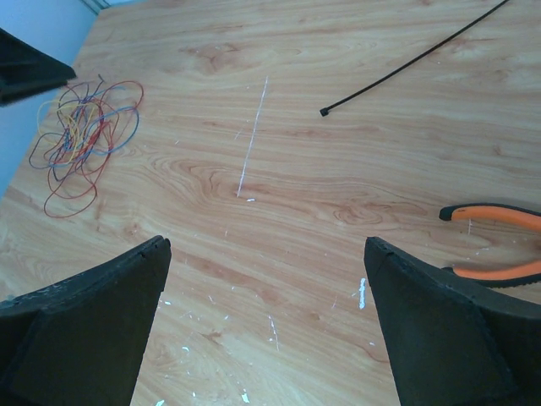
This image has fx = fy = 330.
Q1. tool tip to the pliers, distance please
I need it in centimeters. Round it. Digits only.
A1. 20

